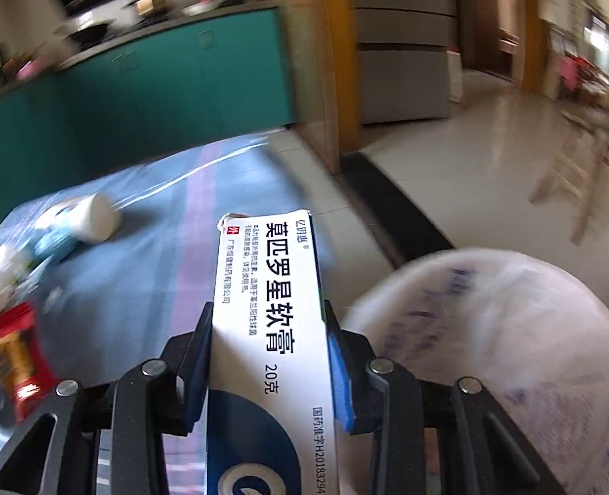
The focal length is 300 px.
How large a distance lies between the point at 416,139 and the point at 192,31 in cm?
135.2

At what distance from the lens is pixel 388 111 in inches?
64.60

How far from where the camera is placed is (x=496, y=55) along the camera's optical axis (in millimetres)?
3185

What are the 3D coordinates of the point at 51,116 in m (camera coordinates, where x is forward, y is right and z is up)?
(1.036, -1.268, 0.661)

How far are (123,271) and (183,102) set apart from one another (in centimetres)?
154.0

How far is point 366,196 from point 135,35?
1422mm

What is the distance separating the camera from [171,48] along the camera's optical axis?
122.8cm

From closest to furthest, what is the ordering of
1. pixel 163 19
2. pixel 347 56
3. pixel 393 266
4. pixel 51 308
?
pixel 51 308, pixel 393 266, pixel 347 56, pixel 163 19

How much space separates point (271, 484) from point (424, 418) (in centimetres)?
4.6

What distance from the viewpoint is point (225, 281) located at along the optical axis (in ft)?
0.368

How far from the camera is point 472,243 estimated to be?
3.073 ft

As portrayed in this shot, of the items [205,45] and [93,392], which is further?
[205,45]

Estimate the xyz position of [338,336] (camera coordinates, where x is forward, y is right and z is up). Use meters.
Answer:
(0.095, 0.011, -0.028)

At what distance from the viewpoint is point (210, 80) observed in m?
1.415

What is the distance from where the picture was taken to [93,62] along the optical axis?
1.109 m

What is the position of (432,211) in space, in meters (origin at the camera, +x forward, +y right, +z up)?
(1.080, 0.491, 0.132)

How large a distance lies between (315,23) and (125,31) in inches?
52.29

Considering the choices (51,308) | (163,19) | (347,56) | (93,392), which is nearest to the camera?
(93,392)

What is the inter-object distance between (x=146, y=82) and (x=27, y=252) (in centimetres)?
151.0

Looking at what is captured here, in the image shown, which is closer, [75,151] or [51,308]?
[51,308]

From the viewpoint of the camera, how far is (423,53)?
1.440 metres

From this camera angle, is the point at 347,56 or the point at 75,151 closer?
the point at 347,56

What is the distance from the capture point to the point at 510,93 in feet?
8.194
